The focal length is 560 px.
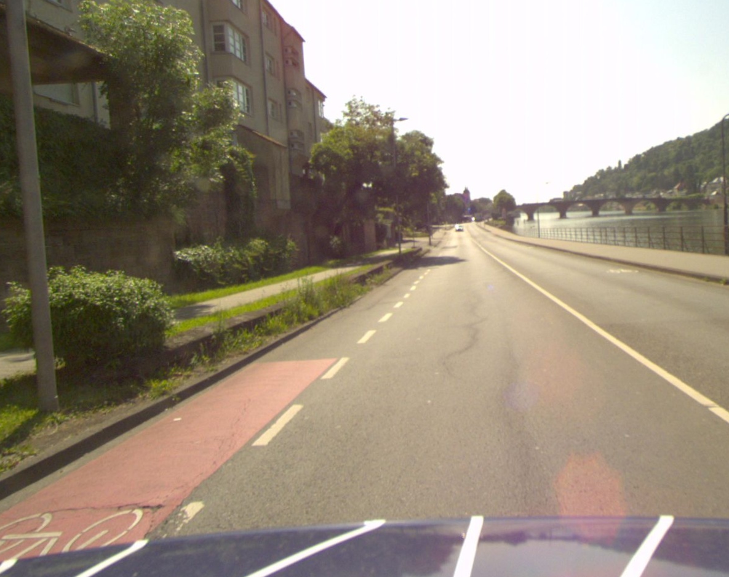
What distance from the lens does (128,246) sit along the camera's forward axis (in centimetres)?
1380

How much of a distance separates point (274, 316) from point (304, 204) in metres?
20.7

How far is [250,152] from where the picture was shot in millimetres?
25411

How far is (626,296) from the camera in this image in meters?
12.1

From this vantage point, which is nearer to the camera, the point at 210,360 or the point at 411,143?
the point at 210,360

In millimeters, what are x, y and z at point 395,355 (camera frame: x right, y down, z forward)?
(523, 926, 8090)

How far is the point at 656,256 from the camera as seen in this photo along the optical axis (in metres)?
21.3

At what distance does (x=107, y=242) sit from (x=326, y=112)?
3733cm

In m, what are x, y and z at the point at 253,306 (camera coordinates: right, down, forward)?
(-2.30, 0.37, 13.37)

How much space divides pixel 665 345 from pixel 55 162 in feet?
38.3

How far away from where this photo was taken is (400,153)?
106 ft

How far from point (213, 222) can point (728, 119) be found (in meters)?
18.4

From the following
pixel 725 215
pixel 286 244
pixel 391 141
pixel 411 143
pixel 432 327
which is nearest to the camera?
pixel 432 327

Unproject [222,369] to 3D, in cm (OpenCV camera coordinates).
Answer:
(-168, 99, 775)

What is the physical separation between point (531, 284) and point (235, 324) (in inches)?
364

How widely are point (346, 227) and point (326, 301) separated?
97.7ft

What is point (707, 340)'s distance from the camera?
292 inches

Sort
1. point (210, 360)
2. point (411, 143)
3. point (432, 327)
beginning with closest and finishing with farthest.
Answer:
point (210, 360) < point (432, 327) < point (411, 143)

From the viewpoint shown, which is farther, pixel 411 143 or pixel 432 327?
pixel 411 143

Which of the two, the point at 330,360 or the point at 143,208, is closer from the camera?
the point at 330,360

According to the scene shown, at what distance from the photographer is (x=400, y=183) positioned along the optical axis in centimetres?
3153

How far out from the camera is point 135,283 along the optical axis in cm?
1401

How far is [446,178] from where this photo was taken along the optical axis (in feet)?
106
